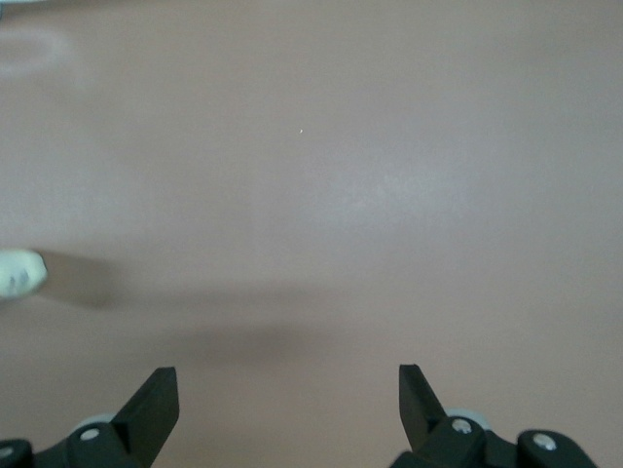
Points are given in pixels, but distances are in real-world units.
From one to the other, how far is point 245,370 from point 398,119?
460 mm

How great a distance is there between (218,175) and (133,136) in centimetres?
15.3

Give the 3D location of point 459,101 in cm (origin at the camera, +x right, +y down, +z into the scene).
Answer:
(22.7, -20.7, 58.1)

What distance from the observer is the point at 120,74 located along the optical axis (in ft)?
1.982

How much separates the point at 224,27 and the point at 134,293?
0.449 m

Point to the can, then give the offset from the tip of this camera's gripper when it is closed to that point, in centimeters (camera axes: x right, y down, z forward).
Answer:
[20,274], offset (-42.5, -0.2, 39.1)

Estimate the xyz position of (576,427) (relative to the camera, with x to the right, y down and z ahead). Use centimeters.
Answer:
(40.4, 29.4, 57.3)

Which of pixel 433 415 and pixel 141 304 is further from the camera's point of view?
pixel 141 304

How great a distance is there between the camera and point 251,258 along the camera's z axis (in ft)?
1.949

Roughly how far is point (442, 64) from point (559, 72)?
0.179m

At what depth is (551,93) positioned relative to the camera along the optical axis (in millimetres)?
575

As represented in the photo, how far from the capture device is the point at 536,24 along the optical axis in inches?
22.65

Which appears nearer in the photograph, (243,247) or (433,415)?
(433,415)

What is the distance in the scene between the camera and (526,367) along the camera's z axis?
0.577 m

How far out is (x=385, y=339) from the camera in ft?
1.922

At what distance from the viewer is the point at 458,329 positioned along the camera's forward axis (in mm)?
581

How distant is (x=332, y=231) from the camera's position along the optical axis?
58.9cm
